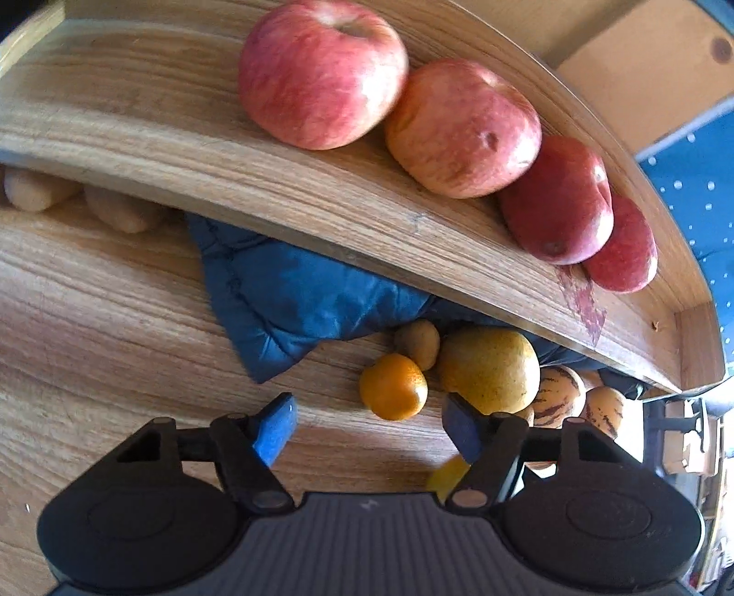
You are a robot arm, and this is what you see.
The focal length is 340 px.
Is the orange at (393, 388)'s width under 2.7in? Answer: yes
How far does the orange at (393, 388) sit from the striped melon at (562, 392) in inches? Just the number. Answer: 5.0
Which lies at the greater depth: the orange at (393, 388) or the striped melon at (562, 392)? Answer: striped melon
